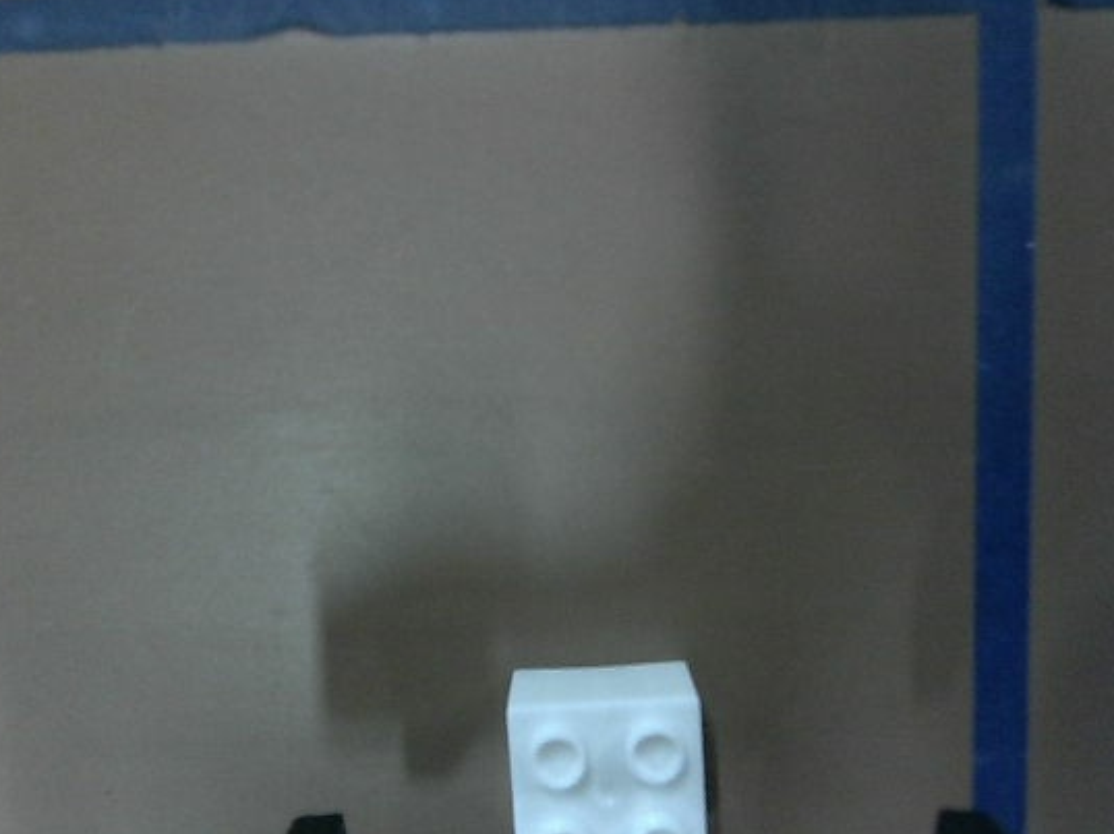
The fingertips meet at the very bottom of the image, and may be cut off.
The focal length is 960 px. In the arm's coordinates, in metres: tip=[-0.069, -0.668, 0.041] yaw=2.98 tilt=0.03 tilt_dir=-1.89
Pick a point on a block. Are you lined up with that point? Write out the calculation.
Block: at (603, 739)
Spot straight below the gripper: (644, 820)
Gap right in the image: about -0.006 m
Gap up in the image: about 0.013 m
Image right, in the arm's axes = (cos(yaw), sin(yaw)) = (cos(2.98), sin(2.98)) = (-0.987, 0.161)
Image up, in the arm's axes = (-sin(yaw), cos(yaw)) = (-0.161, -0.987)
Move = gap right * image right + gap up * image up = -0.006 * (-0.987, 0.161) + 0.013 * (-0.161, -0.987) = (0.004, -0.014) m
Goal = tip + move = (-0.069, -0.668) + (0.004, -0.014) = (-0.065, -0.682) m
Distance to move = sqrt(0.004^2 + (-0.014)^2) = 0.015 m
Lined up (within 0.02 m)? 0.015 < 0.02, so yes
